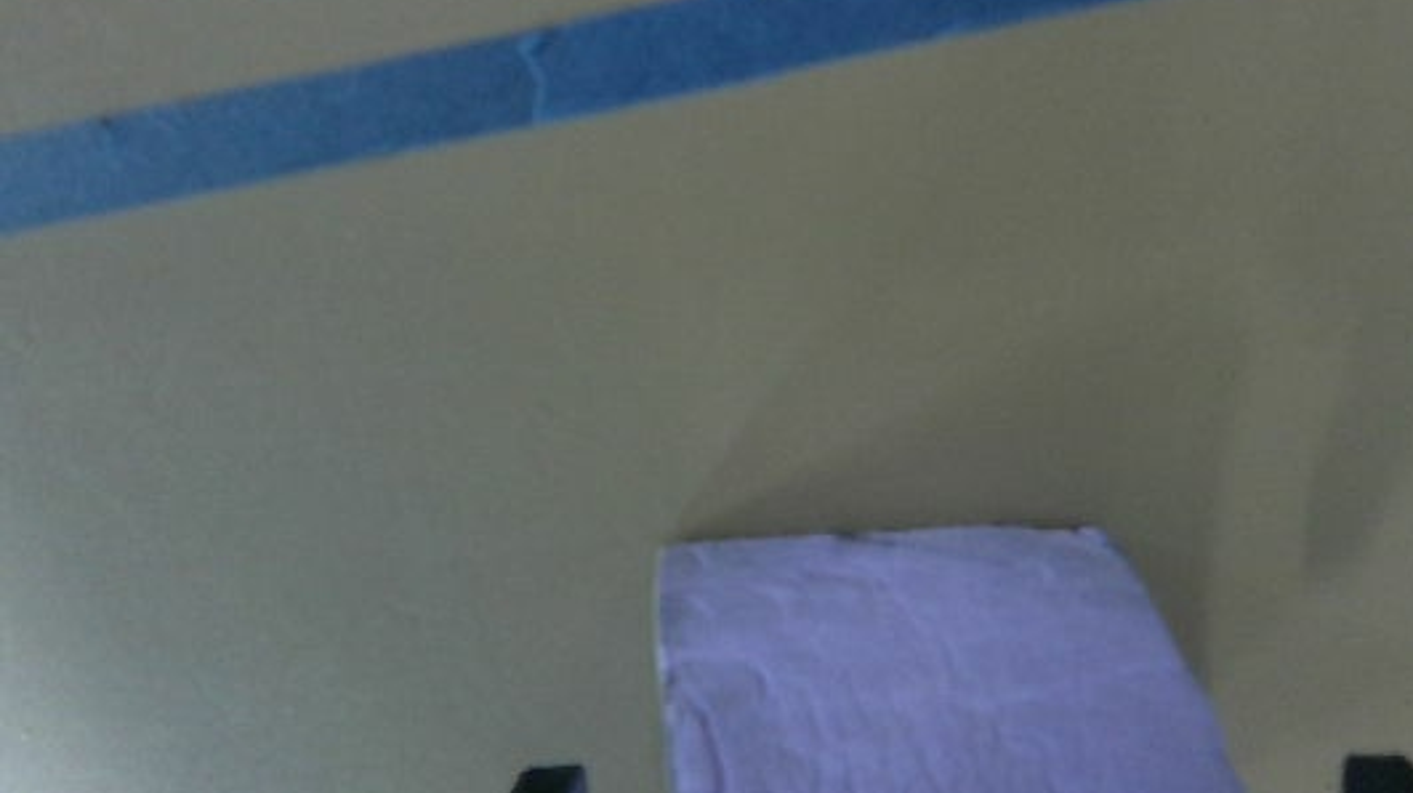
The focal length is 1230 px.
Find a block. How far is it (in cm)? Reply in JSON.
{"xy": [959, 757], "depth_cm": 12.2}
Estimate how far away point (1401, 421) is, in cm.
16.4
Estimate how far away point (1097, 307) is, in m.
0.151
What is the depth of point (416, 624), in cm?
15.7
